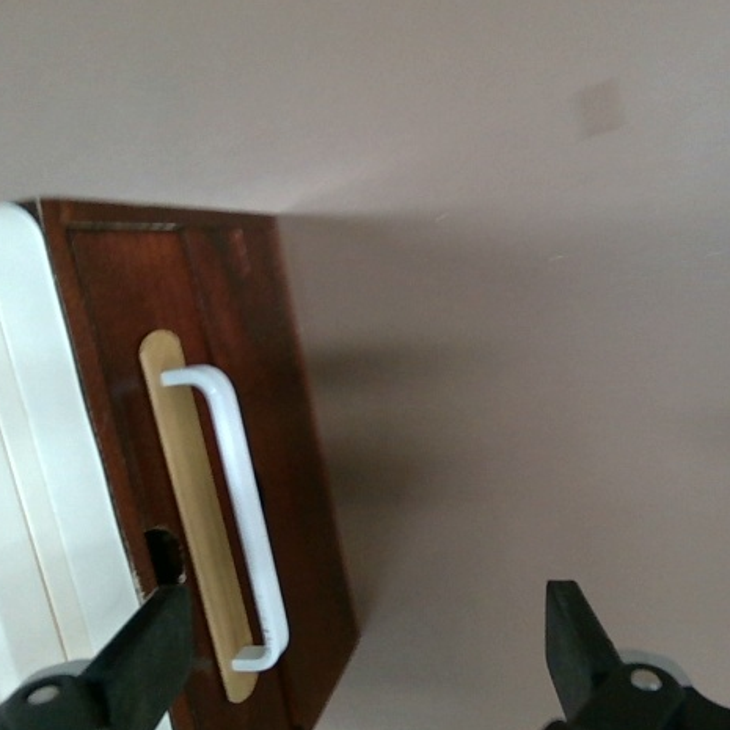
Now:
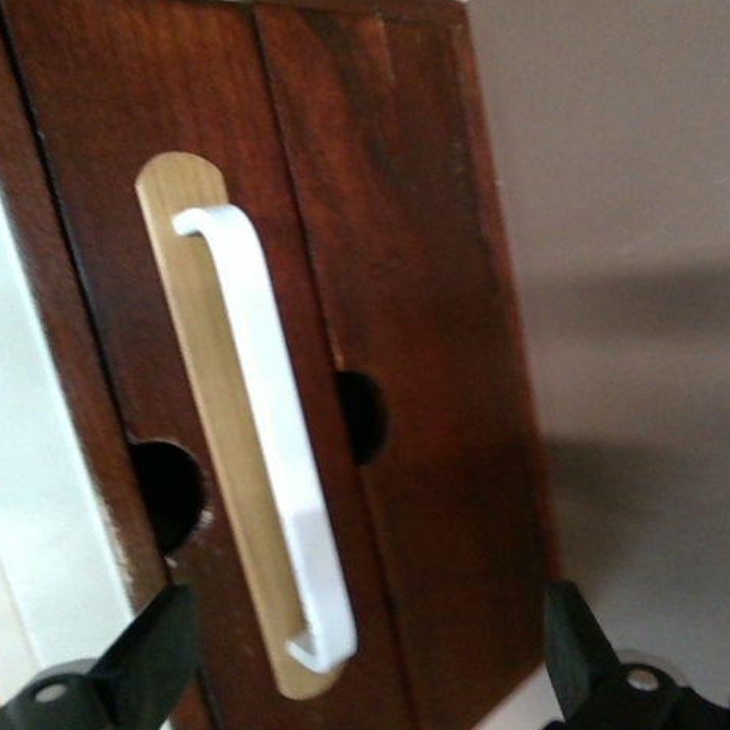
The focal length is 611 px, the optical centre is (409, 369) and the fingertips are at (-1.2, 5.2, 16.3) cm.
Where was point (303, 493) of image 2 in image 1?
[257, 531]
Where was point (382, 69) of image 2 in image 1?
[242, 263]
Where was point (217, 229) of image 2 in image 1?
[208, 382]
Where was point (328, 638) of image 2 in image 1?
[277, 637]
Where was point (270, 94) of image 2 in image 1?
[194, 286]
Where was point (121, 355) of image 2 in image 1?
[137, 470]
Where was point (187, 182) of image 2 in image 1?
[166, 349]
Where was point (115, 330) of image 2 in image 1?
[133, 454]
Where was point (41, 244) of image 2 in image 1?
[98, 400]
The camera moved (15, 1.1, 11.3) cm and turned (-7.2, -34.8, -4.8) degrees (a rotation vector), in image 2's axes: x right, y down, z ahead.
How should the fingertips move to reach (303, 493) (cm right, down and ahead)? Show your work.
Same point in image 1: (257, 531)
Lens distortion: small
Corrected for the turn = (257, 531) rotated by (7.2, 34.8, 4.8) degrees = (630, 456)
Disparity in x = 630 − 303 = 327 px
Pixels from centre = 630 − 409 = 221 px
Depth = (focal length × move right − pixels from centre × move ahead) / disparity = (611 × 15 − 221 × 11.3) / 327 = (9165 − 2497.3) / 327 = 6667.7 / 327 = 20.4 cm
Right of the camera = (x − centre x) × depth / focal length = (303 − 409) × 20.4 / 611 = -3.5 cm
Down from the camera = (y − centre y) × depth / focal length = (493 − 369) × 20.4 / 611 = 4.1 cm
Offset = (right, down, depth) − fingertips = (-3.5, 4.1, 20.4) − (-1.2, 5.2, 16.3) = (-2.3, -1.1, 4.1) cm
Between the fingers? no
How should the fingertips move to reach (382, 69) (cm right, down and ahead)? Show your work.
Same point in image 1: (242, 263)
Lens distortion: small
Corrected for the turn = (242, 263) rotated by (7.2, 34.8, 4.8) degrees = (640, 177)
Disparity in x = 640 − 382 = 258 px
Pixels from centre = 640 − 409 = 231 px
Depth = (focal length × move right − pixels from centre × move ahead) / disparity = (611 × 15 − 231 × 11.3) / 258 = (9165 − 2610.3) / 258 = 6554.7 / 258 = 25.4 cm
Right of the camera = (x − centre x) × depth / focal length = (382 − 409) × 25.4 / 611 = -1.1 cm
Down from the camera = (y − centre y) × depth / focal length = (69 − 369) × 25.4 / 611 = -12.5 cm
Offset = (right, down, depth) − fingertips = (-1.1, -12.5, 25.4) − (-1.2, 5.2, 16.3) = (0.1, -17.7, 9.1) cm
Between the fingers? no
